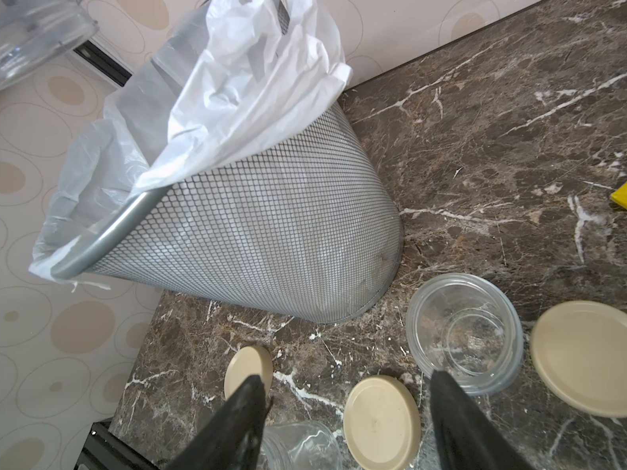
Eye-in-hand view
What's the horizontal offset of the beige lid seen at (597, 358) from the tool tip in this view? No need to be exact.
Answer:
Right by 199 millimeters
Along the gripper's pointing direction, would the beige lid seen at (597, 358) lie beyond a 60 millimeters advance? Yes or no?
Answer:
Yes
